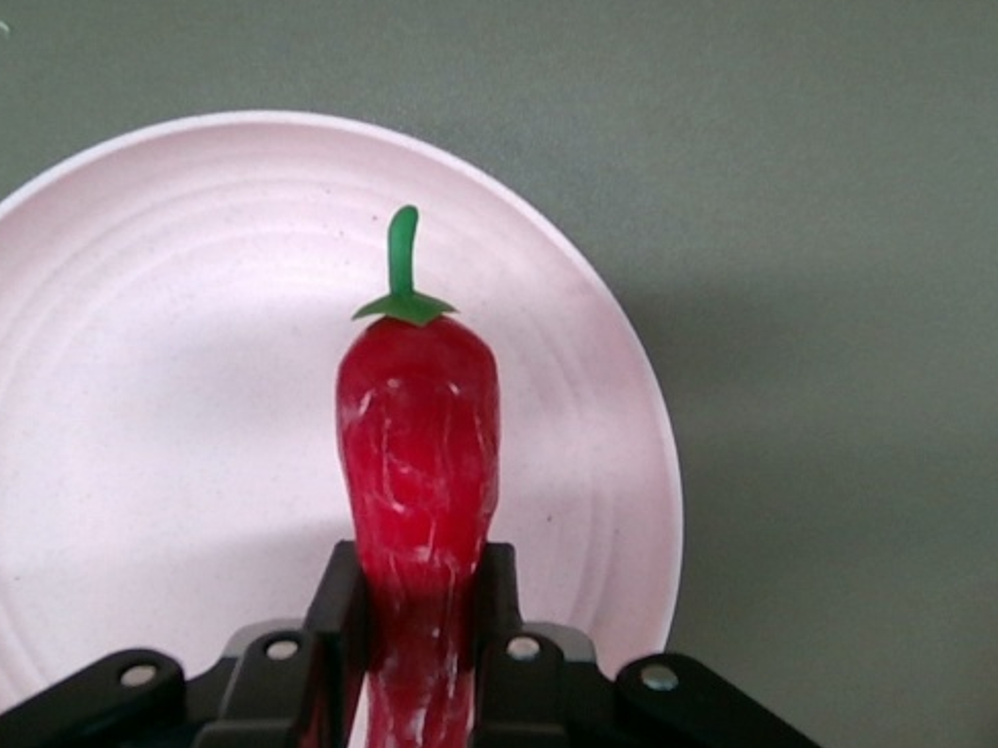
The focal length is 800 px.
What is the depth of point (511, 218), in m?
0.189
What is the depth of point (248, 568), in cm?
20.7
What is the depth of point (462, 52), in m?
0.211
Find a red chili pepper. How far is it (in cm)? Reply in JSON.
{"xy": [417, 374], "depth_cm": 14.7}
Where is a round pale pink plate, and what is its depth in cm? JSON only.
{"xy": [93, 460], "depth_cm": 20.6}
